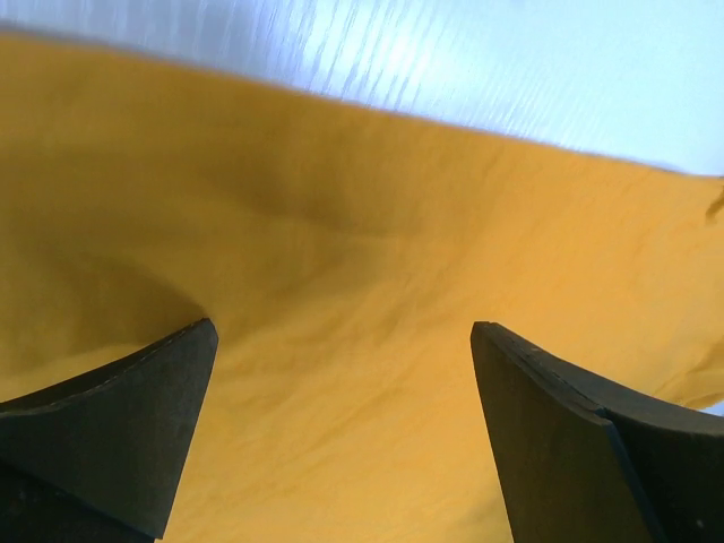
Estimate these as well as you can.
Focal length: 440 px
The z-distance from the camera to the surface at x=611, y=36 is 15.5cm.
Straight-line distance, the surface at x=106, y=361 to the surface at x=660, y=524: 14.7cm.
Looking through the camera, the surface at x=482, y=152 is about 15.8cm away.
The surface at x=660, y=524 has a depth from the camera of 6.3cm.
Measured from the camera, the surface at x=175, y=523 is 20.3cm away.
